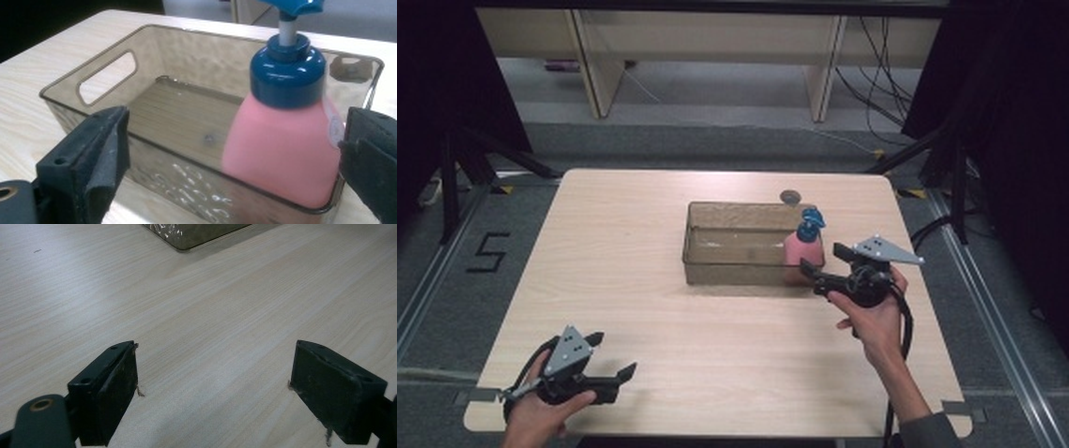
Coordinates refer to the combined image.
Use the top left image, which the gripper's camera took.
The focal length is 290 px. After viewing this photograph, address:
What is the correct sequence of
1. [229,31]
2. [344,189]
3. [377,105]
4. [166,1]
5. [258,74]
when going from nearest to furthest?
[258,74], [344,189], [377,105], [229,31], [166,1]

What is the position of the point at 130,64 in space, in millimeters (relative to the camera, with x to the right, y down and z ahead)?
(-105, -74, 454)

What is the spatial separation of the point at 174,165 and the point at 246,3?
6.009ft

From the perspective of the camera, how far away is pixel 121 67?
1.470ft

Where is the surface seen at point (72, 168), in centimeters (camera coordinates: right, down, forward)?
(-2.8, 1.2, 6.6)

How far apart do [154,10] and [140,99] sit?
51.05 inches

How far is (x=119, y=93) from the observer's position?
1.157ft

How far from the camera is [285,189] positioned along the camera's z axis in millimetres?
152

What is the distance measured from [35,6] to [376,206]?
123.2cm

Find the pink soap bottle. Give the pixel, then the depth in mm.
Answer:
(286, 143), 146 mm

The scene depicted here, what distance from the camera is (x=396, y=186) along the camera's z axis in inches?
2.84

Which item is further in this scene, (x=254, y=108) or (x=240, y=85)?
(x=240, y=85)

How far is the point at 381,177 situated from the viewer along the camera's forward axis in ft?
0.255

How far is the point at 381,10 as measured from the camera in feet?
6.307

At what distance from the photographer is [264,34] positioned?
46.1 cm

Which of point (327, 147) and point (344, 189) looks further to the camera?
point (344, 189)

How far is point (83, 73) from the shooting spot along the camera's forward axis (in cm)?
30.6

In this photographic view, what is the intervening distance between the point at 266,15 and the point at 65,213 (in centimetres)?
208.3
